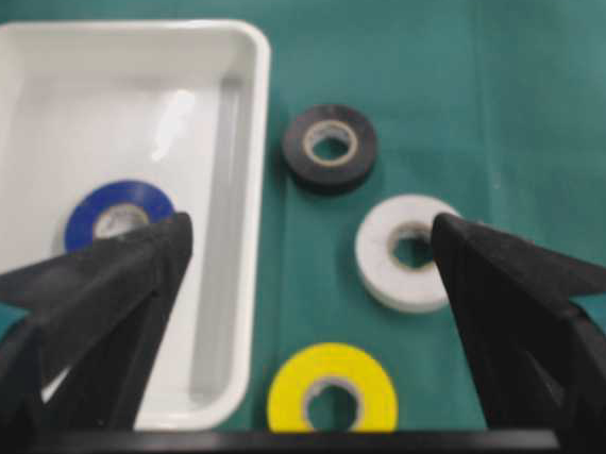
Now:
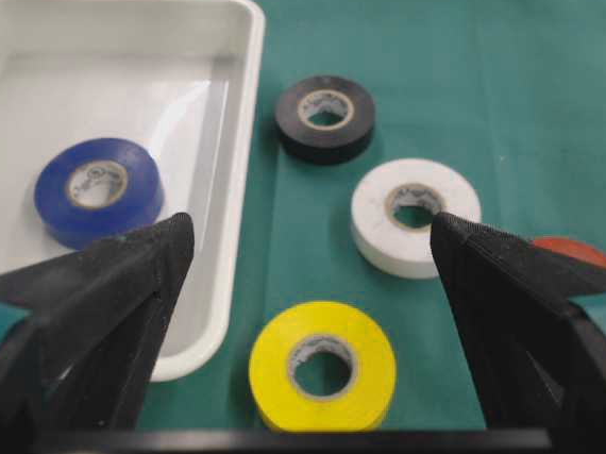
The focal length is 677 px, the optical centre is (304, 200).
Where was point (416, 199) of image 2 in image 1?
[415, 234]
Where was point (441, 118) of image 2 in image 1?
[441, 145]
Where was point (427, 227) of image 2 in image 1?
[426, 267]
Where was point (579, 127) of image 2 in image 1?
[572, 152]
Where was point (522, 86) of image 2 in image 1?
[519, 108]
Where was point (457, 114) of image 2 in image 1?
[456, 140]
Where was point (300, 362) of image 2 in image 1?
[312, 404]
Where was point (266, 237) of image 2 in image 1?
[278, 275]
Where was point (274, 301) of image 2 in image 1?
[287, 343]
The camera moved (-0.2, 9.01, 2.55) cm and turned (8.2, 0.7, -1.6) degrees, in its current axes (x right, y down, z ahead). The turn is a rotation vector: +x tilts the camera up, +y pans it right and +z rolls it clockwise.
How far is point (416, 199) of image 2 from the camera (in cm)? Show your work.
In image 1: (415, 234)
Lens distortion: small
Corrected for the turn = (415, 234) rotated by (-8.2, -0.7, 1.6) degrees = (406, 335)
Parallax in y = 335 − 199 = 136 px
Pixels from centre = 335 − 200 = 135 px
Depth = (focal length × move down − pixels from centre × move ahead) ÷ parallax = (677 × 9.01 − 135 × 2.55) ÷ 136 = (6099.77 − 344.25) ÷ 136 = 5755.52 ÷ 136 = 42.3 cm
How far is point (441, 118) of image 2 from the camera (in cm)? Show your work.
In image 1: (441, 145)
Lens distortion: small
Corrected for the turn = (441, 145) rotated by (-8.2, -0.7, 1.6) degrees = (432, 246)
Parallax in y = 246 − 118 = 128 px
Pixels from centre = 246 − 200 = 46 px
Depth = (focal length × move down − pixels from centre × move ahead) ÷ parallax = (677 × 9.01 − 46 × 2.55) ÷ 128 = (6099.77 − 117.3) ÷ 128 = 5982.47 ÷ 128 = 46.7 cm
